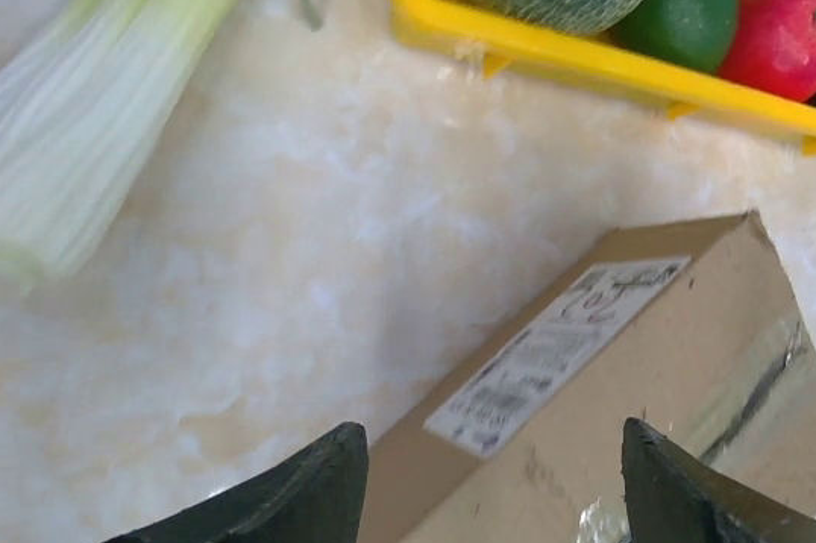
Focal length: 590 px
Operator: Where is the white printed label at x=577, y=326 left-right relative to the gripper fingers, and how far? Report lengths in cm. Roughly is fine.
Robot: 4 centimetres right, roughly.
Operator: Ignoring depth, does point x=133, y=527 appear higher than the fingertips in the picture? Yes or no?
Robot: No.
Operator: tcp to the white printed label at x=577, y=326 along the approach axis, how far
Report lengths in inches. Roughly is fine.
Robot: Close to 4 inches.
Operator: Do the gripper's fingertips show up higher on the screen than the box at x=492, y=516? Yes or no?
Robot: Yes.
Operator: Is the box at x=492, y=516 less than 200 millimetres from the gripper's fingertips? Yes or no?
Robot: yes
